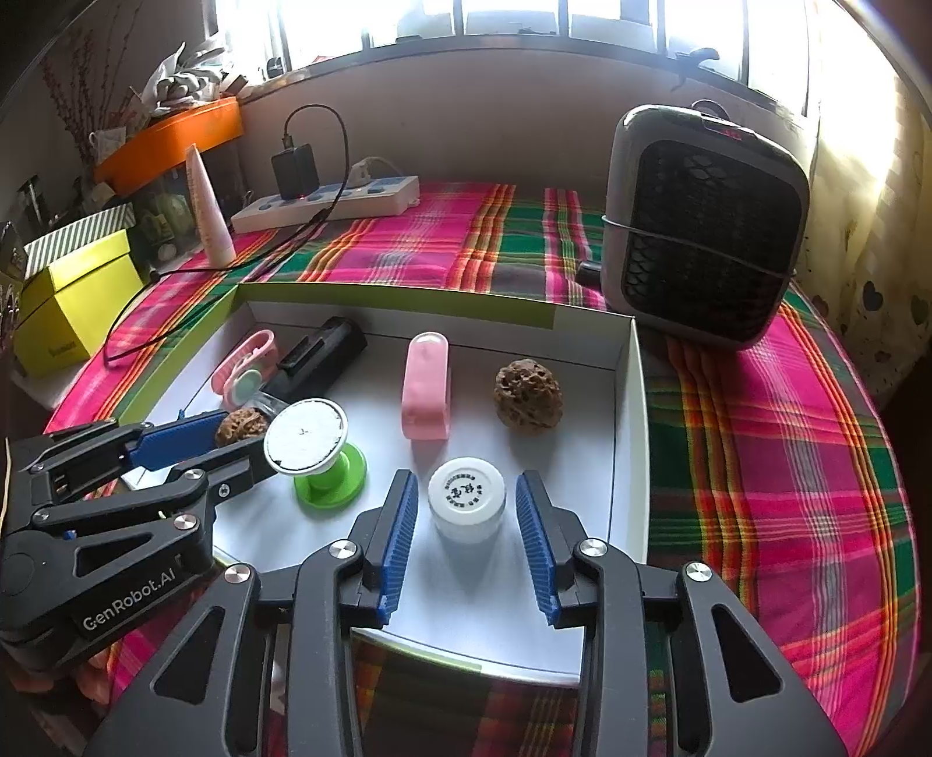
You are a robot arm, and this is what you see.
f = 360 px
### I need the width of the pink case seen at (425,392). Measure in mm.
Probably around 19 mm.

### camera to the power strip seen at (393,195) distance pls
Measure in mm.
Its depth is about 324 mm.

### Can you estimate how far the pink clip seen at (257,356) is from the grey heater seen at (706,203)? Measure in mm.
I'd say 245 mm.

